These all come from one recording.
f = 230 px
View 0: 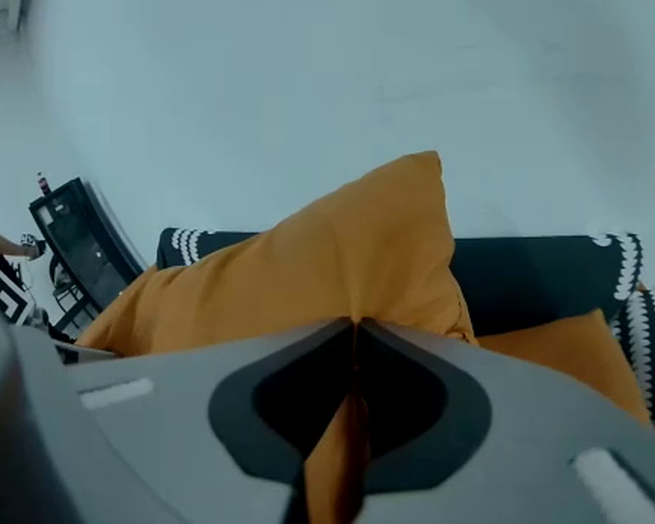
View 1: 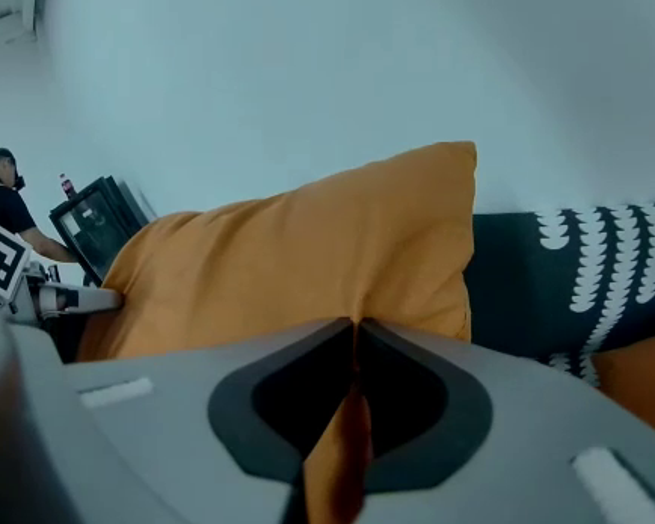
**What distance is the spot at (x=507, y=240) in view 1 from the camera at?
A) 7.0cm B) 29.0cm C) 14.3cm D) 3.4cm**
B)

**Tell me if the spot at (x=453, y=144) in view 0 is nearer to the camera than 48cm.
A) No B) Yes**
B)

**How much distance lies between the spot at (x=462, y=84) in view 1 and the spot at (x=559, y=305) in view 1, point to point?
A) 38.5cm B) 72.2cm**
A)

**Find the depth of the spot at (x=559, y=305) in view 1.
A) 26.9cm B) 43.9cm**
A)

